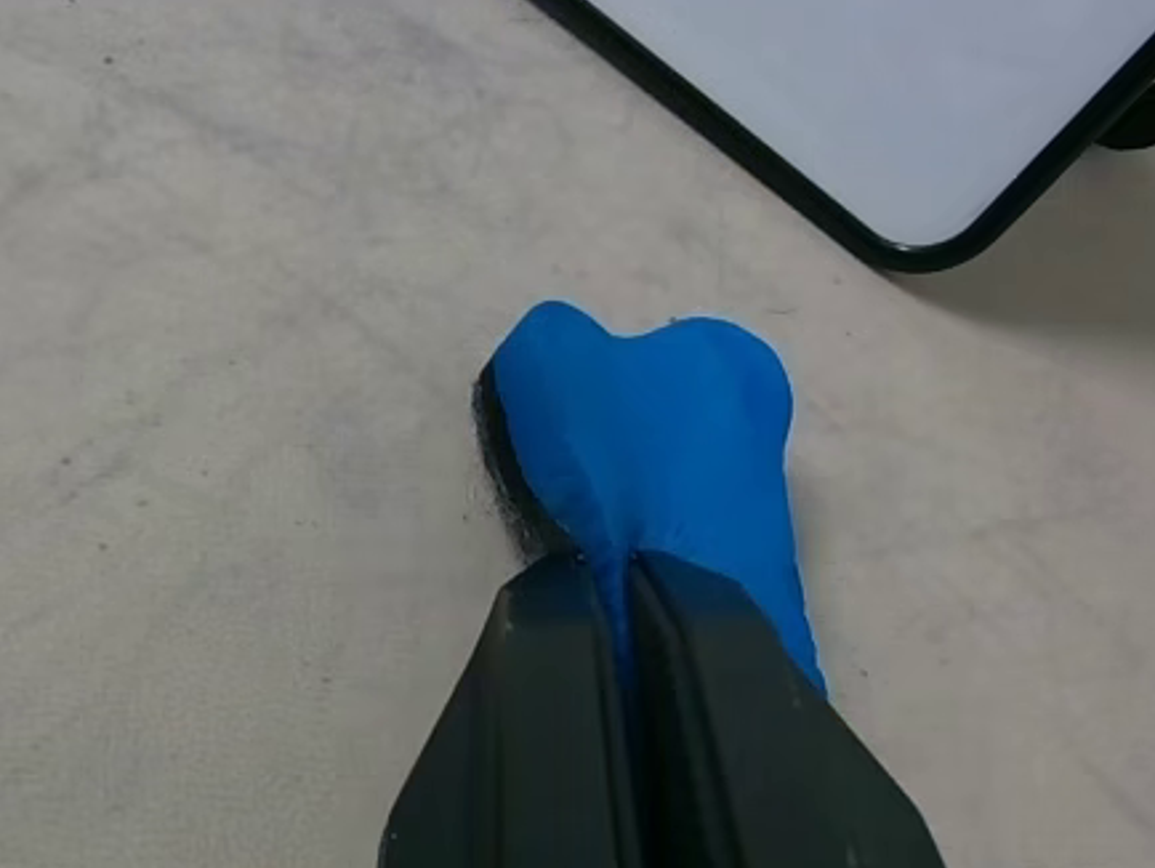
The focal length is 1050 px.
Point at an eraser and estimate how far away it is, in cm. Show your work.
Position in the image: (653, 437)
Edge pixels: (508, 517), (786, 484)
Size in pixels = sqrt((786 - 508)^2 + (517 - 484)^2) = 280 px
True size ≈ 3.4 cm
Distance from the camera = focal length * true size / size in pixels = 1050 * 3.4 / 280 = 12.8 cm
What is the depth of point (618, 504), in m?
0.108
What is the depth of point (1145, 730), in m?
0.147
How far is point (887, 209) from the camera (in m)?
0.183
